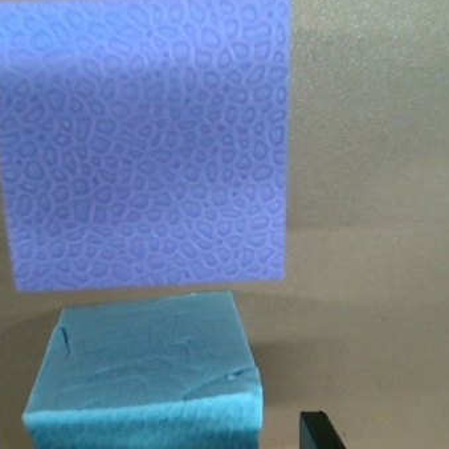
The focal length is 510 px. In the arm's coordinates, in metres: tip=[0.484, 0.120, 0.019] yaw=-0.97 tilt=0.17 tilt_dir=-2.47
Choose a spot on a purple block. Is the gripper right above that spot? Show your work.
Purple block: at (141, 107)
Where the gripper would land: (149, 425)
Gap right in the image ≈ -0.002 m
Gap up in the image ≈ 0.097 m
Image right, in the arm's axes = (cos(yaw), sin(yaw)) = (cos(-0.97), sin(-0.97)) = (0.565, -0.825)
Image up, in the arm's axes = (-sin(yaw), cos(yaw)) = (0.825, 0.565)
Move = gap right * image right + gap up * image up = -0.002 * (0.565, -0.825) + 0.097 * (0.825, 0.565) = (0.079, 0.056) m
Target = tip + move = (0.484, 0.120) + (0.079, 0.056) = (0.563, 0.176) m
Length of the move = sqrt(0.079^2 + 0.056^2) = 0.097 m
Lined up (within 0.02 m)? 0.097 >= 0.02, so no
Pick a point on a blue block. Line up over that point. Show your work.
Blue block: at (143, 416)
Where the gripper would land: (149, 425)
Gap right in the image ≈ 0.000 m
Gap up in the image ≈ 0.028 m
Image right, in the arm's axes = (cos(yaw), sin(yaw)) = (cos(-0.97), sin(-0.97)) = (0.565, -0.825)
Image up, in the arm's axes = (-sin(yaw), cos(yaw)) = (0.825, 0.565)
Move = gap right * image right + gap up * image up = 0.000 * (0.565, -0.825) + 0.028 * (0.825, 0.565) = (0.023, 0.016) m
Target = tip + move = (0.484, 0.120) + (0.023, 0.016) = (0.507, 0.136) m
Length of the move = sqrt(0.023^2 + 0.016^2) = 0.028 m
Lined up before the move (within 0.02 m)? 0.028 >= 0.02, so no
